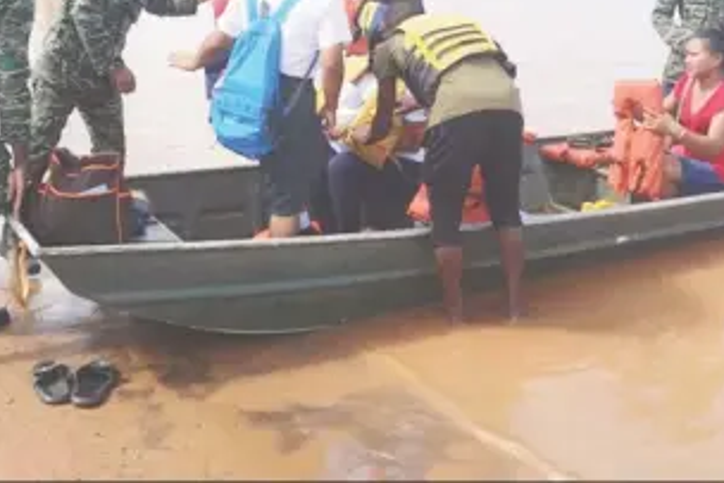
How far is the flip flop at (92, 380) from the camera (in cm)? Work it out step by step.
Edge pixels: (71, 383), (119, 383)
Actual size ≈ 20.1 cm
Size in pixels = 119 - 71 = 48 px
Focal length ≈ 1160 px
Depth = focal length · actual size / size in pixels = 1160 · 20.1 / 48 = 485.8 cm
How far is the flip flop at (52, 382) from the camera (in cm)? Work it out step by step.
Edge pixels: (52, 360), (52, 405)
Actual size ≈ 18.7 cm
Size in pixels = 405 - 360 = 45 px
Depth = focal length · actual size / size in pixels = 1160 · 18.7 / 45 = 482.0 cm
